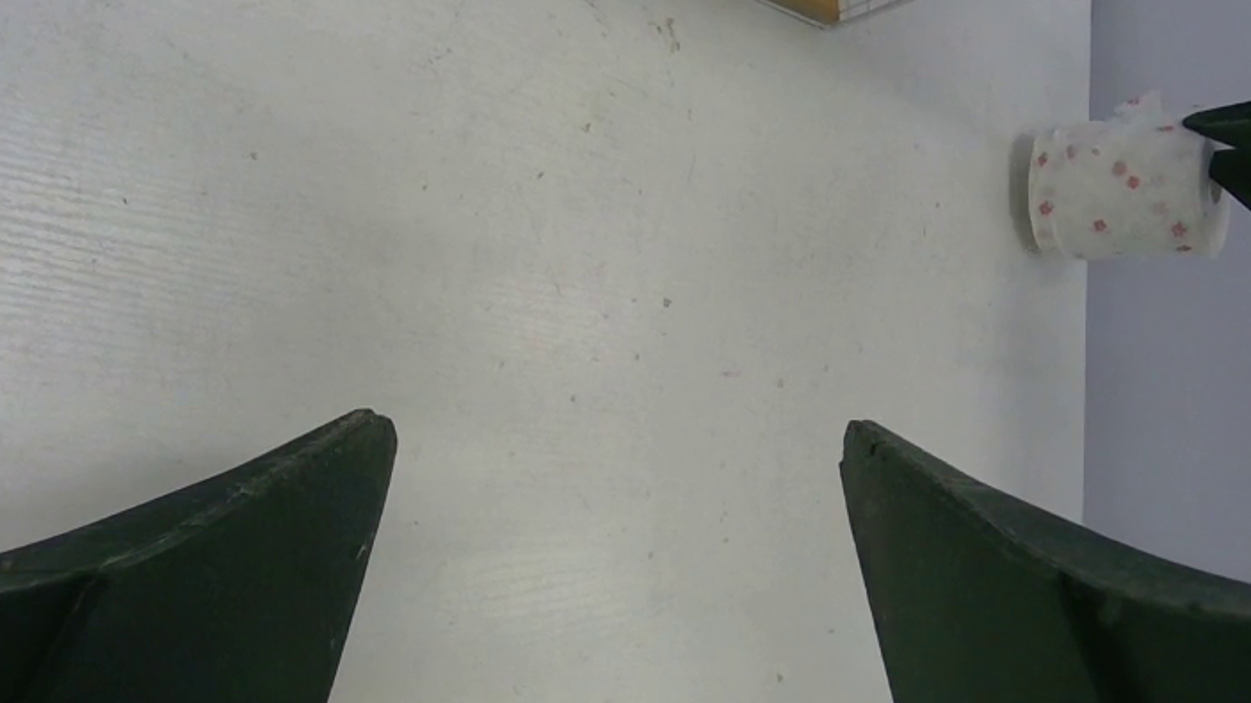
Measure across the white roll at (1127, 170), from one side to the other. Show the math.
Actual size ≈ 11.5 cm
Opposite edges: (1126, 106), (1130, 254)
Size in the image = √((1130 - 1126)² + (254 - 106)²) = 148 px
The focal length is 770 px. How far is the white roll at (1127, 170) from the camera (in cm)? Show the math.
Depth = focal length × actual size / size in the image = 770 × 11.5 / 148 = 59.8 cm
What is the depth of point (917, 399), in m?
0.52
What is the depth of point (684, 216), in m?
0.37
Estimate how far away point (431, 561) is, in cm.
27.5
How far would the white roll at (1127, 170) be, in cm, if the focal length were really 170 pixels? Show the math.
Depth = focal length × actual size / size in the image = 170 × 11.5 / 148 = 13.2 cm
